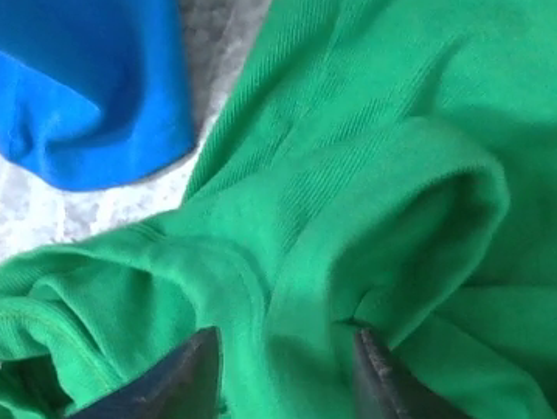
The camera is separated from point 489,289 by 209 mm.
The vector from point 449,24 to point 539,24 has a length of 30 mm.
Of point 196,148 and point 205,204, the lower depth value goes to point 205,204.
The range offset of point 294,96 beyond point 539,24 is 46 mm.
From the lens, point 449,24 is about 216 mm away.
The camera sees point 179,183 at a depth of 287 mm.
